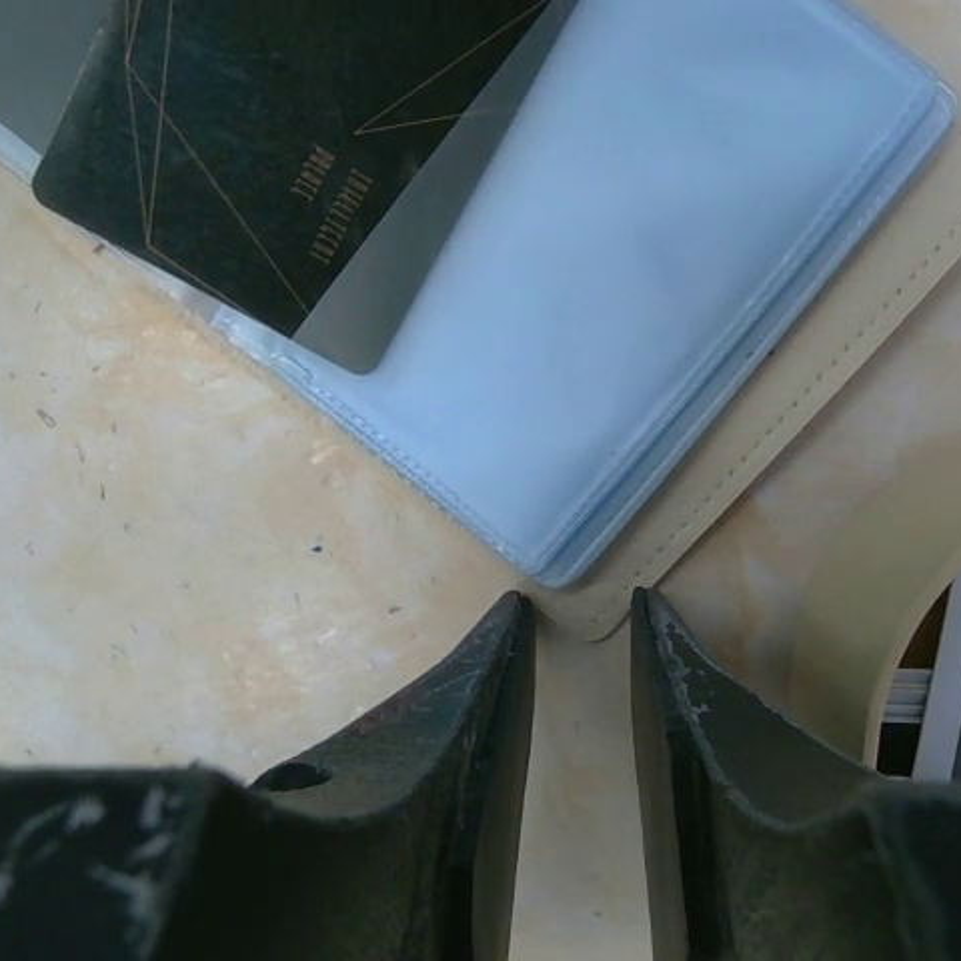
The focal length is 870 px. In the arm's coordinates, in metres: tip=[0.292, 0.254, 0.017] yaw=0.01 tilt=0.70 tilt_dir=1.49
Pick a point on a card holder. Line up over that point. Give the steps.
Card holder: pixel (725, 131)
Spot straight below the gripper: (581, 601)
Error right in the picture ≈ 0.020 m
Error up in the picture ≈ 0.075 m
Picture right, in the arm's axes = (cos(yaw), sin(yaw)) = (cos(0.01), sin(0.01)) = (1.000, 0.010)
Picture up, in the arm's axes = (-sin(yaw), cos(yaw)) = (-0.010, 1.000)
Move = error right × picture right + error up × picture up = 0.020 × (1.000, 0.010) + 0.075 × (-0.010, 1.000) = (0.019, 0.075) m
Goal = tip + move = (0.292, 0.254) + (0.019, 0.075) = (0.311, 0.329) m
Length of the move = √(0.019² + 0.075²) = 0.077 m
Lined up to begin with (within 0.02 m)? 0.077 ≥ 0.02, so no
